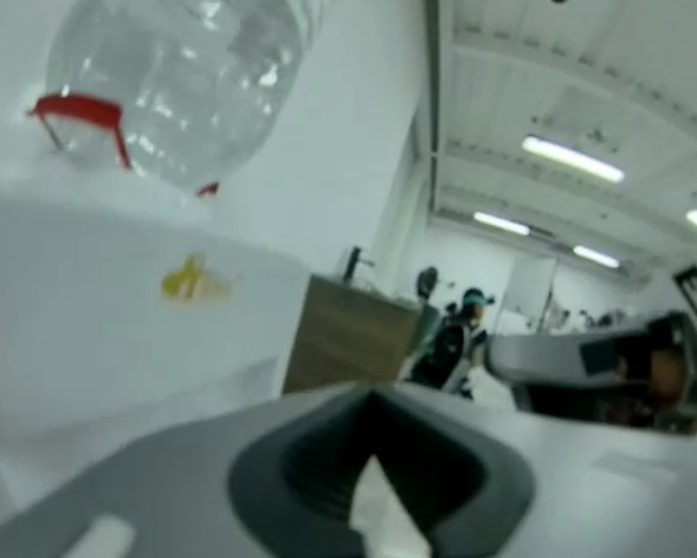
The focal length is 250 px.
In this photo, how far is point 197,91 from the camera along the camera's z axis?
0.470ft

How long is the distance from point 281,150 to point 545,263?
10.917 feet

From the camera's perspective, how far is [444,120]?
225.6 cm

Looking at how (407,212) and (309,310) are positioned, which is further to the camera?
(407,212)

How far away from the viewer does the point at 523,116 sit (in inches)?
72.06

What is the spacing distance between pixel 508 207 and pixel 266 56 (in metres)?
4.72

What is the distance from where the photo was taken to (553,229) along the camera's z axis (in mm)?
3511

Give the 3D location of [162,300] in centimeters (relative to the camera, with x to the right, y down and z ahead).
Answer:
(-10.2, 1.3, 12.4)

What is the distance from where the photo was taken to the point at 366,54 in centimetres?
82.1

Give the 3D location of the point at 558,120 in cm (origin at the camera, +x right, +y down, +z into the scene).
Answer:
(194.1, -145.8, 162.4)

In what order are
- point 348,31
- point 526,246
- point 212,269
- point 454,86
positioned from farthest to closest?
point 526,246 > point 454,86 > point 348,31 > point 212,269

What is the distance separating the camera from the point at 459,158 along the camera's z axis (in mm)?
2810

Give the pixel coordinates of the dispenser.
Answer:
(118, 318)

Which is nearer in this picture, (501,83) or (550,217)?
(501,83)

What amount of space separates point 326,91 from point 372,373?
1.00 m

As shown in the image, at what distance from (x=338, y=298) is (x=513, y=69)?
7.289 feet

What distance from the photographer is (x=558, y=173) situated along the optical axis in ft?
7.75

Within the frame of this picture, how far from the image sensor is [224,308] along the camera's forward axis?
0.17 meters
